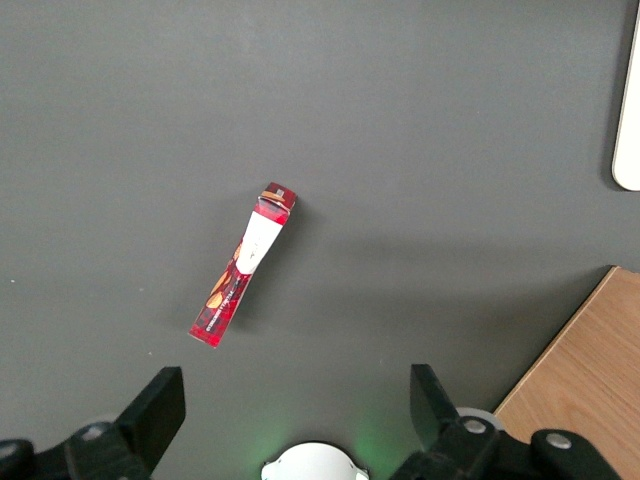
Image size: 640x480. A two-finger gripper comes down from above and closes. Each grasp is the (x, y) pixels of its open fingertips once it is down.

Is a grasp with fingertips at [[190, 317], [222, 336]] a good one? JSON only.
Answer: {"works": false, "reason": "off_balance"}

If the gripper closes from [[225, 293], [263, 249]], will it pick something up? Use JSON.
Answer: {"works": false, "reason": "too_narrow"}

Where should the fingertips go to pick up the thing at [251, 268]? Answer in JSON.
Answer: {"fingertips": [[229, 263], [260, 279]]}

